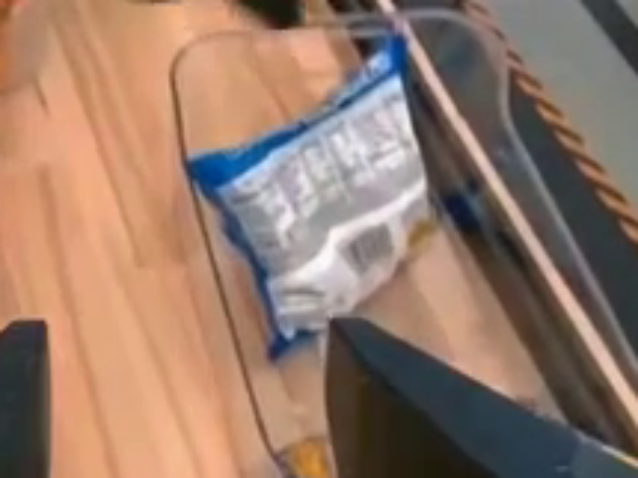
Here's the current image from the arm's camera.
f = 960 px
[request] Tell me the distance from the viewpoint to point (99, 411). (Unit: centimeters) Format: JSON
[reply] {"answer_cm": 46.6}
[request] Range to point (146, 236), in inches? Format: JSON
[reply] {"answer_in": 20.6}
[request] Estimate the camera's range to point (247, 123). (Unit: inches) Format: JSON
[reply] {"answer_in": 22.9}
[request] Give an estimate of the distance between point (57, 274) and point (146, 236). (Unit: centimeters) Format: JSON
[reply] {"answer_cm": 5.5}
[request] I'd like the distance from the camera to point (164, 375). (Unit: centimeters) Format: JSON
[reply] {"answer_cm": 48.4}
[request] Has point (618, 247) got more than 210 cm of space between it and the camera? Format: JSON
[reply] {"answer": false}
